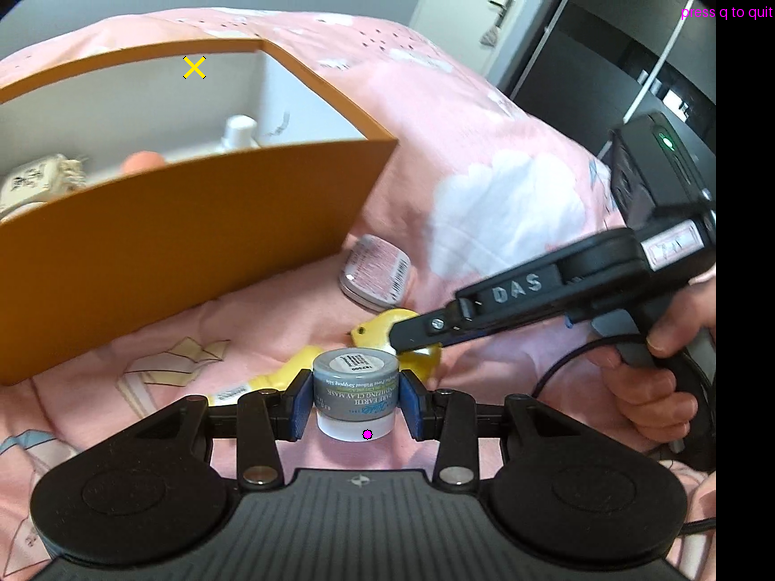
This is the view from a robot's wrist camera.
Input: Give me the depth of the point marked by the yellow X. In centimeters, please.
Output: 24.0
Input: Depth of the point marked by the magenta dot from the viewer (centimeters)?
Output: 13.1
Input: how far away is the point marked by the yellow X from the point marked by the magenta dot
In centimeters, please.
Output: 34.7
